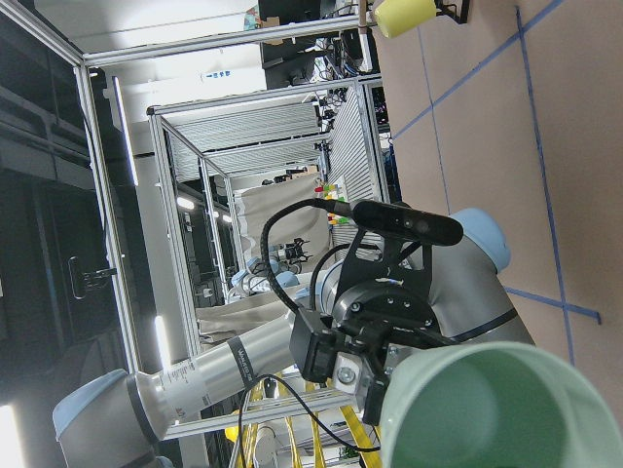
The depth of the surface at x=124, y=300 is 135.2 cm.
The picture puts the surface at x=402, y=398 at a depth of 21.4 cm.
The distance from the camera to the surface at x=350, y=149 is 241.6 cm.
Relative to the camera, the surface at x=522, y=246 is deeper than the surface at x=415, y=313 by 40.6 cm.
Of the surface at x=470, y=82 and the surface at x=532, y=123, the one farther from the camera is the surface at x=470, y=82.
